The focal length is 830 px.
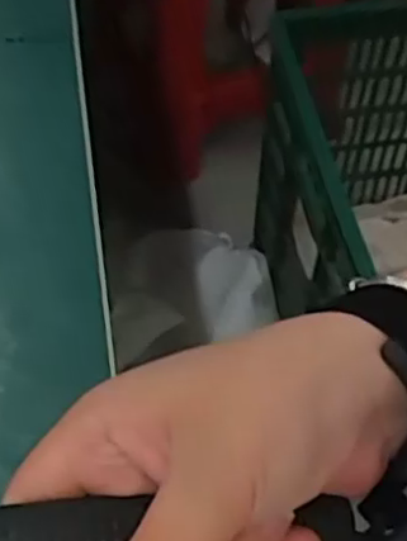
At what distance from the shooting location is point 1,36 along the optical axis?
492mm

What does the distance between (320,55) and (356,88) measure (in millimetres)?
80

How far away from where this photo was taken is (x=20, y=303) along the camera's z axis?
0.37 m

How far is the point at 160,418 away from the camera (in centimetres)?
24.2

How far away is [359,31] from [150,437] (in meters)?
0.95

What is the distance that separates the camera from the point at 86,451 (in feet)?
0.81

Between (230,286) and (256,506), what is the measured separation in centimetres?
89.6

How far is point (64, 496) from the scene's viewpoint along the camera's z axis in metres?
0.25

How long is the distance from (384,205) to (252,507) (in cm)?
108.3

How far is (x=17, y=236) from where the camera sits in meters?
0.40

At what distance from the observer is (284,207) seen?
1.08 meters

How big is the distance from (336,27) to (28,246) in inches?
30.82

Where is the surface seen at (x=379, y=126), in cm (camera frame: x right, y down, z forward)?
(24.6, -19.5, 122.2)

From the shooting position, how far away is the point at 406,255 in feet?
4.00

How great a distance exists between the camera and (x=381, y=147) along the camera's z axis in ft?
4.12

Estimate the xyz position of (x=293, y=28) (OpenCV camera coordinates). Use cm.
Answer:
(10.8, -28.7, 108.1)

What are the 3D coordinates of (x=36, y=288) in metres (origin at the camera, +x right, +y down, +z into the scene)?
(-0.076, 0.009, 0.376)

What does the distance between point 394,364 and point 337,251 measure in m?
0.68
